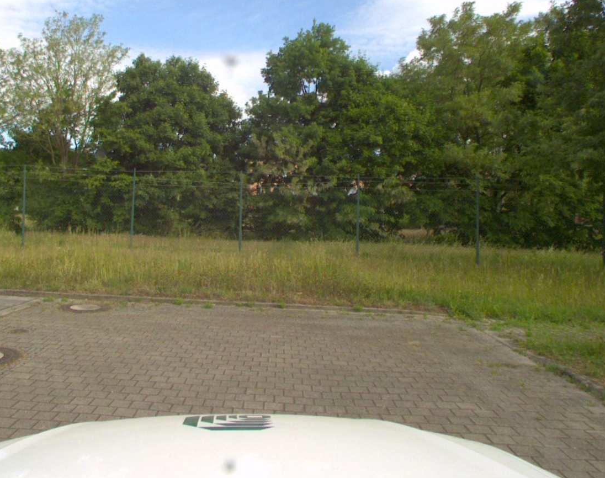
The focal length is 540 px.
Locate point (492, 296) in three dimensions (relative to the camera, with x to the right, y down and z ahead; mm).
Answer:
(2990, 900, 9382)

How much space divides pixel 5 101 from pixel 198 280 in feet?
86.5

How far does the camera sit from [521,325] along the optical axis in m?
7.88

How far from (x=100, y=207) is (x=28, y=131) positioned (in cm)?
753

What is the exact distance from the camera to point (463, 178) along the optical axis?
26.3 m

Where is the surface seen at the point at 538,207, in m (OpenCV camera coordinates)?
(9.92, -1.43, 25.01)

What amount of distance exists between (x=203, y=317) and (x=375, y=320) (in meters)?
2.38

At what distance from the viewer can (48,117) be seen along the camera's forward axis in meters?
24.0

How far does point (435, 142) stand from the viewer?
84.9ft

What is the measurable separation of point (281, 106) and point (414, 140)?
641cm

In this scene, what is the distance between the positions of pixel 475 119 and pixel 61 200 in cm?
2056

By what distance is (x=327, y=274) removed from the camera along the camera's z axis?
9.45 m

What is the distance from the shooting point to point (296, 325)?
7.22m

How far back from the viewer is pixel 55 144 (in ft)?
95.0

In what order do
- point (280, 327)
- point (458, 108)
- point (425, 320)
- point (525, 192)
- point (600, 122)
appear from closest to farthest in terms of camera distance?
point (280, 327) → point (425, 320) → point (600, 122) → point (458, 108) → point (525, 192)

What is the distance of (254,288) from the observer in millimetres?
8993

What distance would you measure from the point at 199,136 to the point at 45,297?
19.0m

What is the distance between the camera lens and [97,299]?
821cm

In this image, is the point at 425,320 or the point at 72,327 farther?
the point at 425,320

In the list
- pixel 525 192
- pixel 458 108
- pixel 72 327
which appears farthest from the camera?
pixel 525 192

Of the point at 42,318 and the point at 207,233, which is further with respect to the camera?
the point at 207,233

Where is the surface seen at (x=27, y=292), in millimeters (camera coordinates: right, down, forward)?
(-4498, 878, 8210)

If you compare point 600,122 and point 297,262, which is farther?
point 600,122
